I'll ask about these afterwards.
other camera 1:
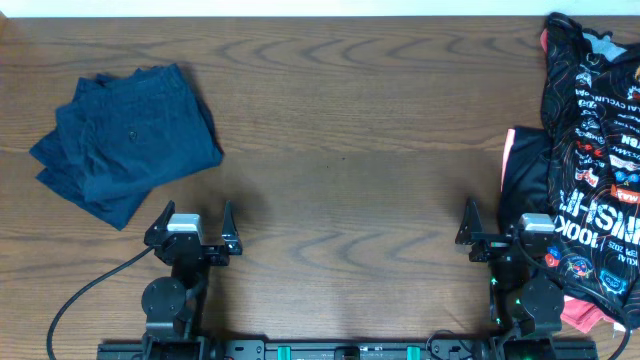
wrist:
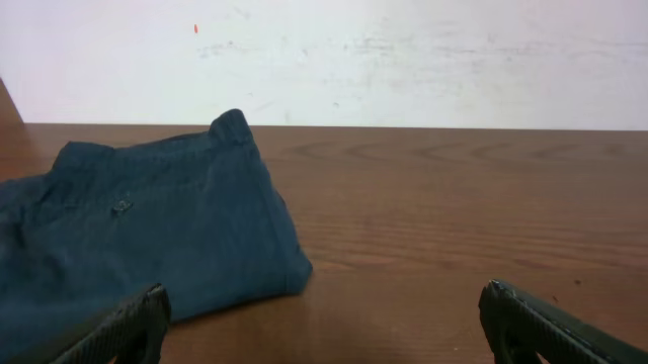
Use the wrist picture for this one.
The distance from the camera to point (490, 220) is 15 inches.
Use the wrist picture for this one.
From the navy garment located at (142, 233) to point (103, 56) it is 18 inches.
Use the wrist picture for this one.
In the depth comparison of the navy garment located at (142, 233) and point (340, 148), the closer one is the navy garment located at (142, 233).
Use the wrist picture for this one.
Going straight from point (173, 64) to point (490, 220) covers 21 inches.
